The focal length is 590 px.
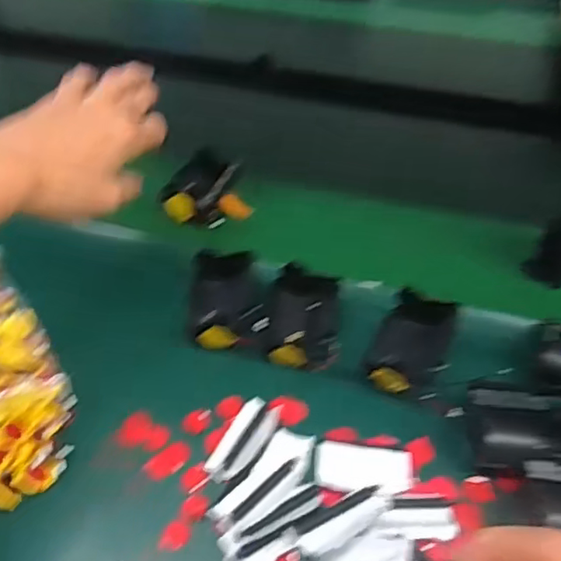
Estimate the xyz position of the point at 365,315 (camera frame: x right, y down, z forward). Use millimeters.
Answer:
(65, 27, 462)

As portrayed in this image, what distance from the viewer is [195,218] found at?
0.533m

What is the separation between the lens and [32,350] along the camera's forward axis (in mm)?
411

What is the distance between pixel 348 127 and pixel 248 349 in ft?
1.569

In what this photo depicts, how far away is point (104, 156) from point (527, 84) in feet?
1.925

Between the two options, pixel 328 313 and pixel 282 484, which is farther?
pixel 328 313

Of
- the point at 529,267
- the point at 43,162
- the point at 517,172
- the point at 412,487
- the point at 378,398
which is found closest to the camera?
the point at 43,162

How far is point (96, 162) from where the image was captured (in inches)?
14.45

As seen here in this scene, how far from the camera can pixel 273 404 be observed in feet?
1.337

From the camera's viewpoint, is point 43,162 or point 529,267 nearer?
point 43,162

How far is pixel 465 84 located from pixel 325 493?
0.604 metres

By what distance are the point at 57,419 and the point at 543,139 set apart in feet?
2.145

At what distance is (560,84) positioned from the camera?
751 mm

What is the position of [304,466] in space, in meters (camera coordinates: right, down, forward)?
(0.015, 0.121, 0.382)

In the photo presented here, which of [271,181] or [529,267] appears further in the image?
[271,181]

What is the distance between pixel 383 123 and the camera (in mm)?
815

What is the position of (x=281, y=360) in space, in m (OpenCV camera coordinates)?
(0.000, 0.058, 0.425)

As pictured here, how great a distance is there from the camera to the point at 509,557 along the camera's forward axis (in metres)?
0.260

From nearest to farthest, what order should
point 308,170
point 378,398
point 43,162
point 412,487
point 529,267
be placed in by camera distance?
1. point 43,162
2. point 412,487
3. point 378,398
4. point 529,267
5. point 308,170

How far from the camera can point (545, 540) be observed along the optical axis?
0.830ft

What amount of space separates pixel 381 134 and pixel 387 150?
22 millimetres

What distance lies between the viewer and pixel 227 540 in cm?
34.7

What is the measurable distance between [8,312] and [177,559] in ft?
0.730
